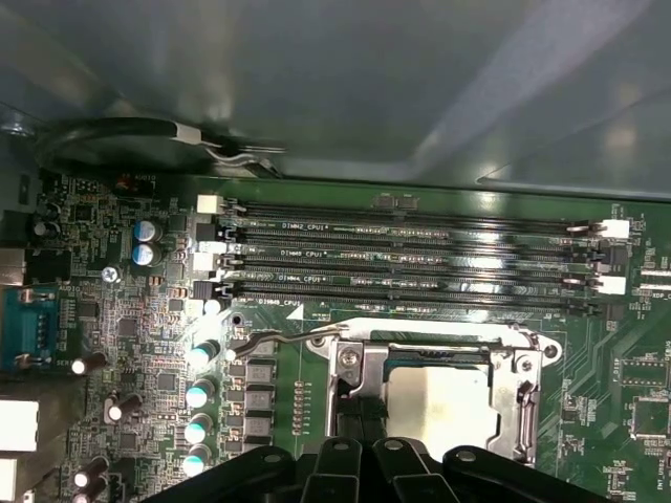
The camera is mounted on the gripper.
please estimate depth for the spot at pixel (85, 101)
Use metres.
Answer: around 0.097 m
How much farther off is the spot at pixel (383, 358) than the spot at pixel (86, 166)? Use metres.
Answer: around 0.023 m
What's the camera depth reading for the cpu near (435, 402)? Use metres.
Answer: around 0.161 m
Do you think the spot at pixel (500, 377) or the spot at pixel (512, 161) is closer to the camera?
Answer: the spot at pixel (512, 161)
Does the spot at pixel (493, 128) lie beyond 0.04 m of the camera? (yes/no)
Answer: yes
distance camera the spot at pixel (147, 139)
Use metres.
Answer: around 0.121 m
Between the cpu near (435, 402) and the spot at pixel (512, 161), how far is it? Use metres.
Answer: around 0.094 m
